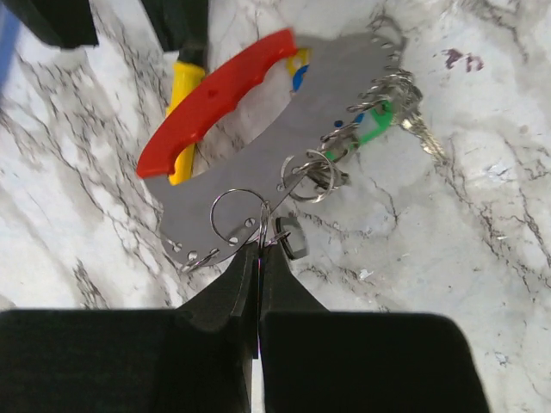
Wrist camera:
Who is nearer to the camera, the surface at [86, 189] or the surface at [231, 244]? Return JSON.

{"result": "surface at [231, 244]"}

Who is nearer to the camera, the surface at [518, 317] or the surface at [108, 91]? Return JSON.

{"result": "surface at [518, 317]"}

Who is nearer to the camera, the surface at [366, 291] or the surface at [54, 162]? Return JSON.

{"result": "surface at [366, 291]"}

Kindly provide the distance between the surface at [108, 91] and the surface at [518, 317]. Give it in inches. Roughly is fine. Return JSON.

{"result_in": 12}

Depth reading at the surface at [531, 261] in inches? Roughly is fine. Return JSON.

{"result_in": 7}

